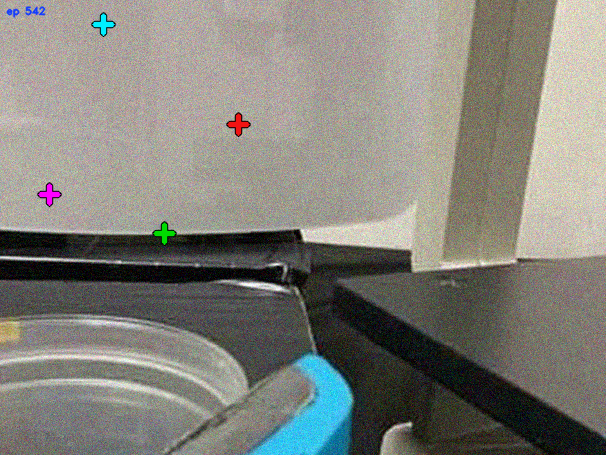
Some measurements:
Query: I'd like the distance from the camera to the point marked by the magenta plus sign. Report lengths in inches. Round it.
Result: 15 inches
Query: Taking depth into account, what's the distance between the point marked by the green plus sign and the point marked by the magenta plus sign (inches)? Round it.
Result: 2 inches
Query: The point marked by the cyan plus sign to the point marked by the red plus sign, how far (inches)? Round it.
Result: 3 inches
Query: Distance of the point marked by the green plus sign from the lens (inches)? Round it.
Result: 15 inches
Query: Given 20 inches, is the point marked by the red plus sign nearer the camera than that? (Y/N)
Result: Y
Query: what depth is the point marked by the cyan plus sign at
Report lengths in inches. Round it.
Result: 14 inches
